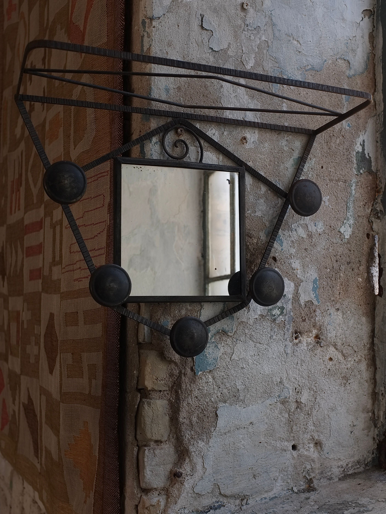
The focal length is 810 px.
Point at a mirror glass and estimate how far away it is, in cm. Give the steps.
Position in the image: (179, 229)
Edges: (163, 166), (196, 295)
Apparent size = √((196 - 163)² + (295 - 166)²) = 133 px
Real size ≈ 20.9 cm
Distance from the camera = focal length · real size / apparent size = 810 · 20.9 / 133 = 127.3 cm
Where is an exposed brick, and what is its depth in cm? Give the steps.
Position in the image: (153, 420)
Edges: (152, 440), (153, 400)
Apparent size = √((153 - 152)² + (440 - 400)²) = 40 px
Real size ≈ 6.4 cm
Distance from the camera = focal length · real size / apparent size = 810 · 6.4 / 40 = 129.6 cm
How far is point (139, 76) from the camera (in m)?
1.291
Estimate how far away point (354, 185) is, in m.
1.450
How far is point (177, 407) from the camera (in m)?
1.274
